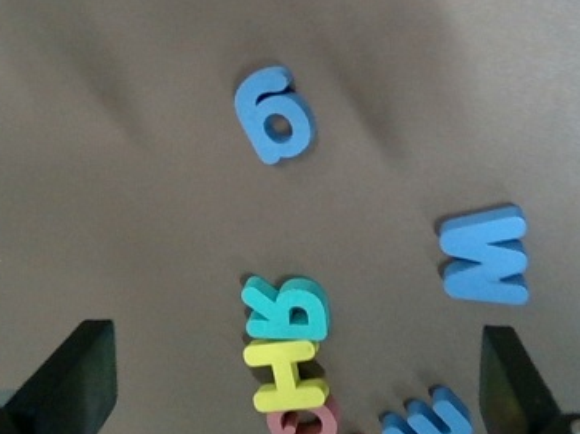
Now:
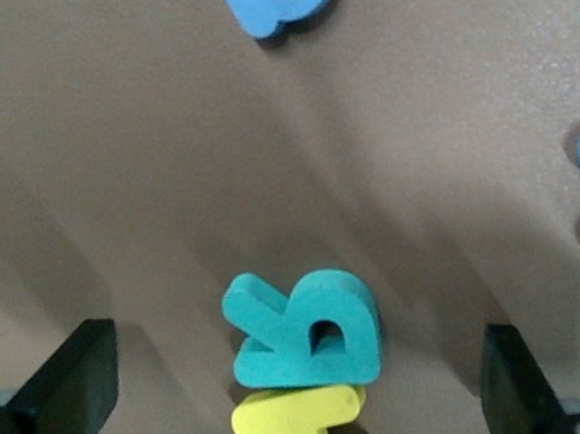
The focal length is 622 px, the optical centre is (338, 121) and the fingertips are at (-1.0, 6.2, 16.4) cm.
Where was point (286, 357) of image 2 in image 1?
[275, 323]
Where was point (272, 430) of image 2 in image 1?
[265, 360]
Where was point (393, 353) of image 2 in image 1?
[335, 326]
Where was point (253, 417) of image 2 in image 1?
[255, 353]
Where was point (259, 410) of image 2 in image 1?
[259, 350]
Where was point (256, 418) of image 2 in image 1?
[257, 354]
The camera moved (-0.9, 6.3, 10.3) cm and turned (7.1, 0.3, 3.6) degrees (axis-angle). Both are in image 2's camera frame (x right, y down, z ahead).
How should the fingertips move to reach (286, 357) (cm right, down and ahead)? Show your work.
Match in image 1: (275, 323)
Lens distortion: small
Without the rotation = (275, 323) rotated by (-7.1, -0.3, -3.6) degrees = (284, 416)
Parallax in y = 416 - 357 = 59 px
Pixels from centre = 416 - 121 = 295 px
Depth = (focal length * move down - pixels from centre * move ahead) / parallax = (622 * 6.3 - 295 * 10.3) / 59 = (3918.6 - 3038.5) / 59 = 880.1 / 59 = 14.9 cm
Right of the camera = (x - centre x) * depth / focal length = (286 - 338) * 14.9 / 622 = -1.2 cm
Down from the camera = (y - centre y) * depth / focal length = (357 - 121) * 14.9 / 622 = 5.7 cm
Offset = (right, down, depth) - fingertips = (-1.2, 5.7, 14.9) - (-1.0, 6.2, 16.4) = (-0.2, -0.5, -1.5) cm
If I closed now, would that point be between the fingertips? yes
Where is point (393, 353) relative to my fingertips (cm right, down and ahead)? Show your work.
Match in image 1: (335, 326)
Lens distortion: small
Without the rotation = (335, 326) rotated by (-7.1, -0.3, -3.6) degrees = (348, 415)
Parallax in y = 415 - 353 = 62 px
Pixels from centre = 415 - 121 = 294 px
Depth = (focal length * move down - pixels from centre * move ahead) / parallax = (622 * 6.3 - 294 * 10.3) / 62 = (3918.6 - 3028.2) / 62 = 890.4 / 62 = 14.4 cm
Right of the camera = (x - centre x) * depth / focal length = (393 - 338) * 14.4 / 622 = 1.3 cm
Down from the camera = (y - centre y) * depth / focal length = (353 - 121) * 14.4 / 622 = 5.4 cm
Offset = (right, down, depth) - fingertips = (1.3, 5.4, 14.4) - (-1.0, 6.2, 16.4) = (2.3, -0.8, -2.0) cm
If I closed now, would that point be between the fingertips? maybe
